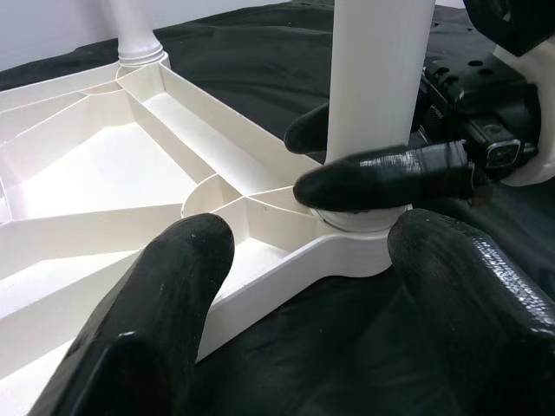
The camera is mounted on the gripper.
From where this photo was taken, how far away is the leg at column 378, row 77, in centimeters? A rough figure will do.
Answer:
13
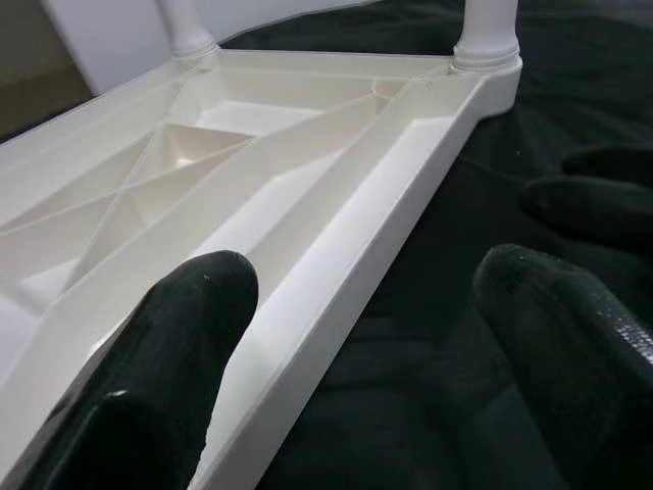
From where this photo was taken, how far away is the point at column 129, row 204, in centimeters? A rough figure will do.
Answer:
23
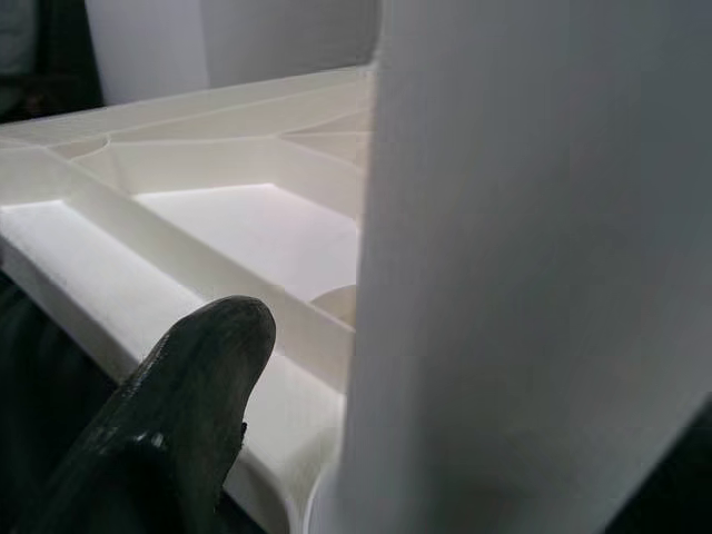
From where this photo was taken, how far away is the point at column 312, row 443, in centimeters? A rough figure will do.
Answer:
11
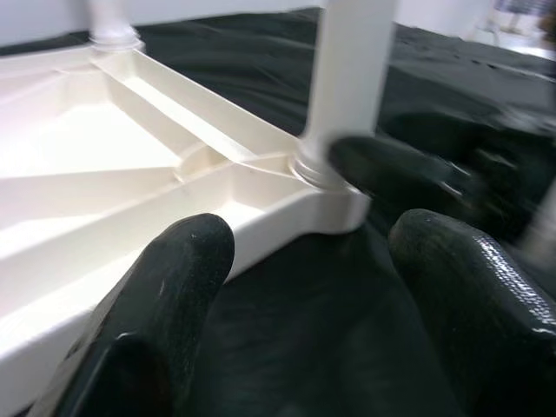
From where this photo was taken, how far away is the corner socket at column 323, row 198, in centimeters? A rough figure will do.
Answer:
20
